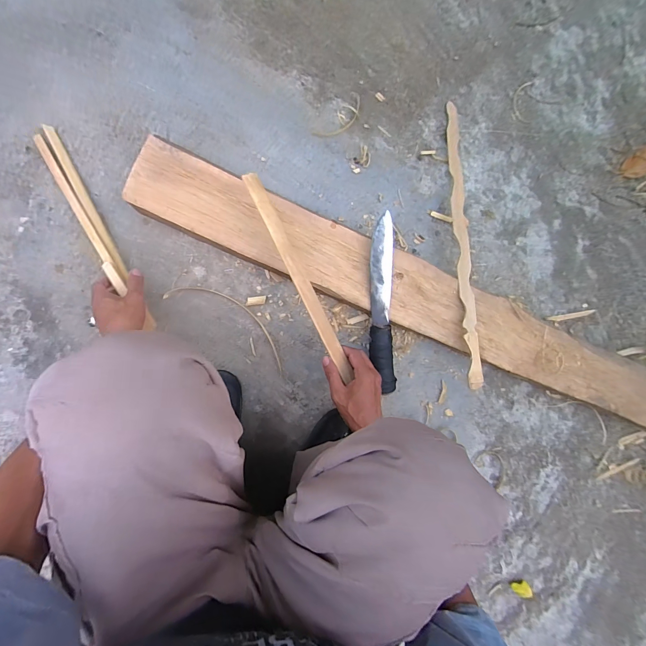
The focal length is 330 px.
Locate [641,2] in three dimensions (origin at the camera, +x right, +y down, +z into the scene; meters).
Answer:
(0.635, -0.640, 0.654)

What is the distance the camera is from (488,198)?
643 millimetres

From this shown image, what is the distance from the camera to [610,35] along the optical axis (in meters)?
0.655

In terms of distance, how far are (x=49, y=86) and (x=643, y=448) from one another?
1.314 m

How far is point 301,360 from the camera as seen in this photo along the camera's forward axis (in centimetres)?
60.9

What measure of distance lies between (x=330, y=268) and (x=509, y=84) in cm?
51.4

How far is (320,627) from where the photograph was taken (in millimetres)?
282

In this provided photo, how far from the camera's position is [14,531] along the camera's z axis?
266 mm

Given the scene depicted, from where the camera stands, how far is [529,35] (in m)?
0.634

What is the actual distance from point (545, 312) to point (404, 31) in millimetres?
602

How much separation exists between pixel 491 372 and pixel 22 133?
36.71 inches

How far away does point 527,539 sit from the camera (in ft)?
2.209

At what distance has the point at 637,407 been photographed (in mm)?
618

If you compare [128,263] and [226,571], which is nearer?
[226,571]

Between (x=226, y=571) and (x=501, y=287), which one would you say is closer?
(x=226, y=571)

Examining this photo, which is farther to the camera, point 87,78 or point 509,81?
point 509,81

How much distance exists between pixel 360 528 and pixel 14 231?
691mm

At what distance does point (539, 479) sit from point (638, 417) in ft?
0.725

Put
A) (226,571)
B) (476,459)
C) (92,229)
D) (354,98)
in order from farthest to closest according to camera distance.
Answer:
(476,459)
(354,98)
(92,229)
(226,571)

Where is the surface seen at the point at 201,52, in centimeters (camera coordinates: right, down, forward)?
(-21.2, -47.2, 56.6)

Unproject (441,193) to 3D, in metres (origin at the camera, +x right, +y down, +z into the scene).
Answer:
(0.229, -0.249, 0.629)

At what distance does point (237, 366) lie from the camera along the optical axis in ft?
1.942

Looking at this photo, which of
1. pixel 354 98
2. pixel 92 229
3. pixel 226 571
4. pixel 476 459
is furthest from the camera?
pixel 476 459
